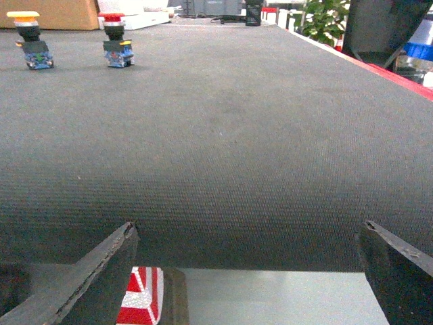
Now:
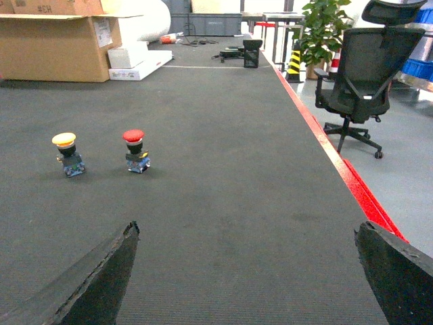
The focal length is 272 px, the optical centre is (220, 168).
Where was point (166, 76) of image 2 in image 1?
[161, 29]
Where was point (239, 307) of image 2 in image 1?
[249, 149]
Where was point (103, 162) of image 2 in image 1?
[77, 63]
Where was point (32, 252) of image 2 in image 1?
out of view
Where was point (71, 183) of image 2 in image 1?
[33, 73]
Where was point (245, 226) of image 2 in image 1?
[253, 95]
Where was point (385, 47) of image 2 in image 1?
[393, 14]
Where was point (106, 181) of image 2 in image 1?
[78, 71]
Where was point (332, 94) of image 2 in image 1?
hidden
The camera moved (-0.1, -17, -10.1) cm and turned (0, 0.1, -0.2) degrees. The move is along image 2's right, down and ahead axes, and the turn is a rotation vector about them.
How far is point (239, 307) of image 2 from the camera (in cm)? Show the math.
Same point in image 1: (249, 149)
Lens distortion: small
Without the rotation = (249, 149) rotated by (0, -0.1, 0.2) degrees = (249, 149)
Parallax in y = 149 − 307 = -158 px
Pixels from centre = 149 − 168 = -19 px
Depth = (focal length × move down − pixels from centre × move ahead) ÷ parallax = (272 × (-17) − (-19) × (-10.1)) ÷ (-158) = (-4624 − 191.9) ÷ (-158) = -4815.9 ÷ (-158) = 30.5 cm
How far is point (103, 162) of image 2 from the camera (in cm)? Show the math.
Same point in image 1: (77, 63)
Lens distortion: small
Without the rotation = (77, 63) rotated by (0, -0.1, 0.2) degrees = (77, 62)
Parallax in y = 62 − 162 = -100 px
Pixels from centre = 62 − 168 = -106 px
Depth = (focal length × move down − pixels from centre × move ahead) ÷ parallax = (272 × (-17) − (-106) × (-10.1)) ÷ (-100) = (-4624 − 1070.6) ÷ (-100) = -5694.6 ÷ (-100) = 56.9 cm
